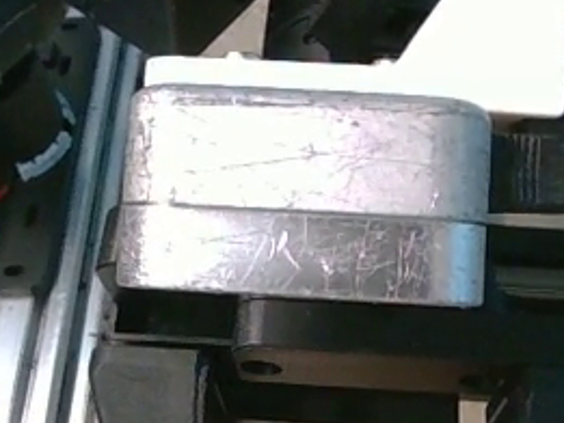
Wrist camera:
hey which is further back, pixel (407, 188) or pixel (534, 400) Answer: Pixel (534, 400)
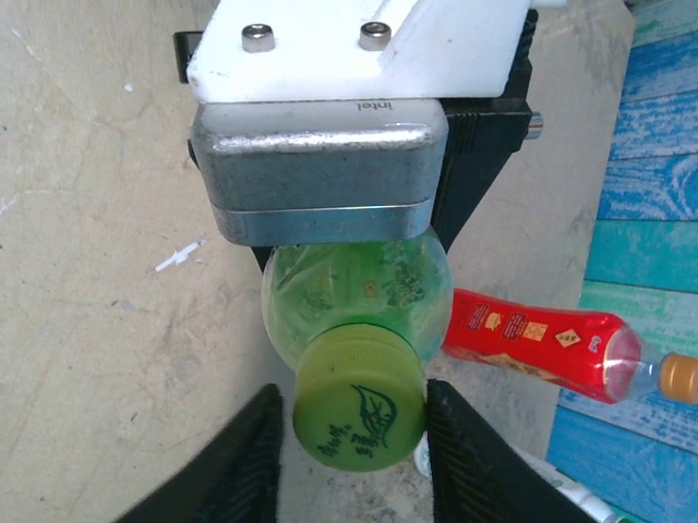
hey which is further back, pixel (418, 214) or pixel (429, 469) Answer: Pixel (429, 469)
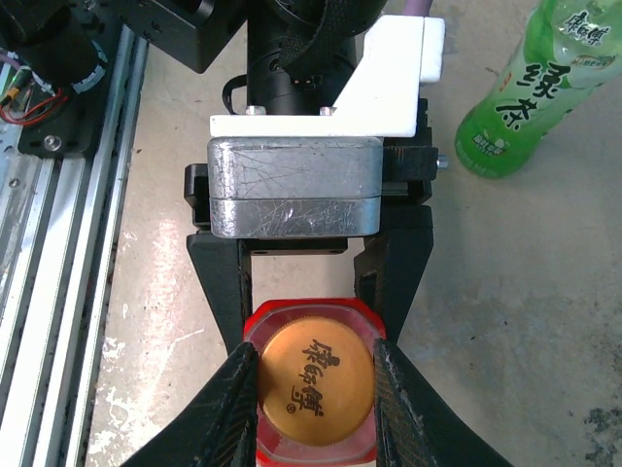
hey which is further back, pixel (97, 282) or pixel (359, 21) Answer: Pixel (97, 282)
